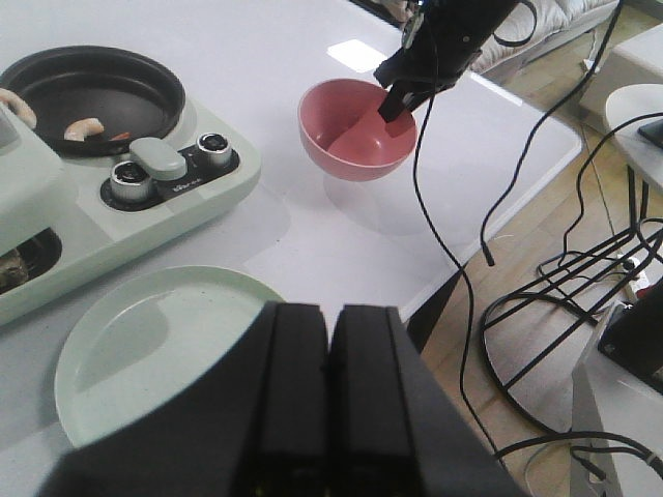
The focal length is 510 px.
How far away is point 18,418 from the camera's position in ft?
1.144

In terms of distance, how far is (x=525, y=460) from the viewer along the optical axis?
1.276m

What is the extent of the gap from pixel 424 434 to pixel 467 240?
528 mm

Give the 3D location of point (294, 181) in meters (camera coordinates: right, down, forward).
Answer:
(-0.044, -0.051, 0.587)

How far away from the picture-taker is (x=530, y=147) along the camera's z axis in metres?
0.755

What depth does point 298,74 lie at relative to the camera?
2.496ft

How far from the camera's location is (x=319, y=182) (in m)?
0.596

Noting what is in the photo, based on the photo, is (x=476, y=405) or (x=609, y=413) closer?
(x=609, y=413)

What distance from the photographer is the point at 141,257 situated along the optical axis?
0.463 meters

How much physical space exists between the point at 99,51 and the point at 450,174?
436 mm

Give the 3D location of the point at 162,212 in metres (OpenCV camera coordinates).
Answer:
(-0.144, -0.011, 0.430)

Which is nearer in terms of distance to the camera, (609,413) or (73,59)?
(609,413)

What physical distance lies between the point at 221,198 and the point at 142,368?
0.161 m

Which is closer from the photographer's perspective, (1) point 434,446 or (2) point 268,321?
(1) point 434,446

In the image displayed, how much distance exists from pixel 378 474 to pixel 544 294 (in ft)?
5.664

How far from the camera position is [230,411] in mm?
74

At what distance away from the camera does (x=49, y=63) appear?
0.522 m

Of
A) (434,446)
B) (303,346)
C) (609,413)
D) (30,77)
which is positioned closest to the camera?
(434,446)

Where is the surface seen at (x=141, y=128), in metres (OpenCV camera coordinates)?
(-0.190, -0.096, 0.507)

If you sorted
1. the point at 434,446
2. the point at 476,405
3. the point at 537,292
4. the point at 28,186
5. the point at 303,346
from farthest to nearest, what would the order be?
1. the point at 537,292
2. the point at 476,405
3. the point at 28,186
4. the point at 303,346
5. the point at 434,446

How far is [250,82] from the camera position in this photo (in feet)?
2.350

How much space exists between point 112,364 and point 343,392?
14.03 inches

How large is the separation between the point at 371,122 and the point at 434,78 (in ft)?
0.379
